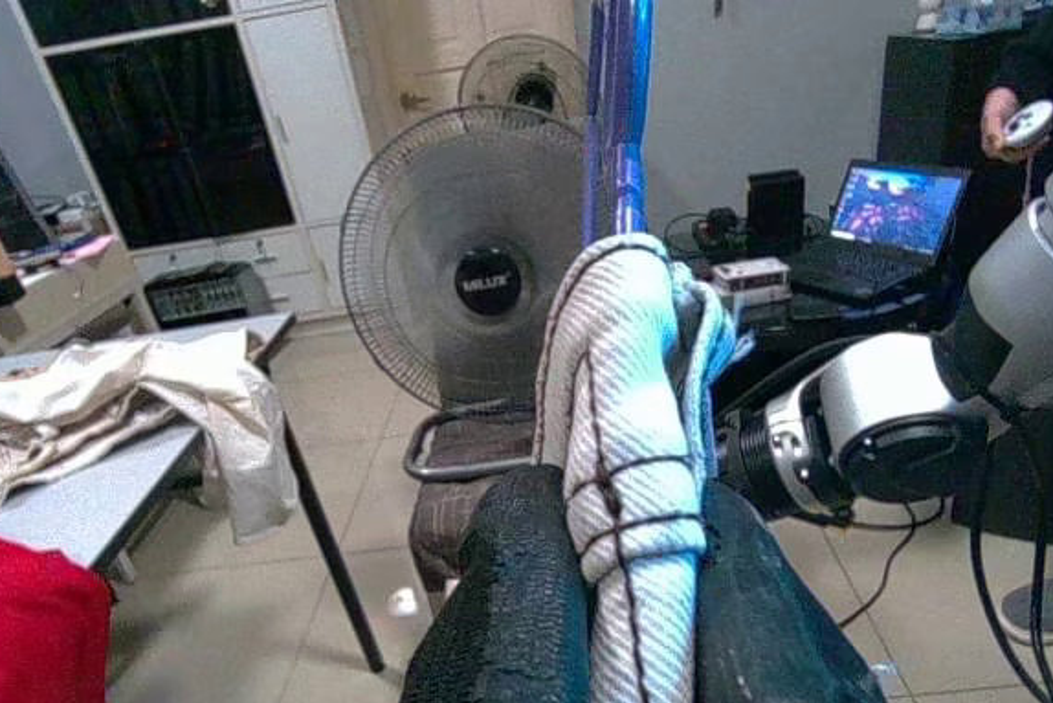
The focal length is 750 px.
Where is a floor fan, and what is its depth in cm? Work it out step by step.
Location: (481, 276)
Endpoints: (461, 107), (461, 406)
Apparent size = 406 - 107 = 299 px
Real size: about 43.1 cm
Depth = focal length * real size / apparent size = 750 * 43.1 / 299 = 108.1 cm
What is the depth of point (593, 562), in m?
0.068
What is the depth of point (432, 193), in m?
1.040
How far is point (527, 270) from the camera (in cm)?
105.8
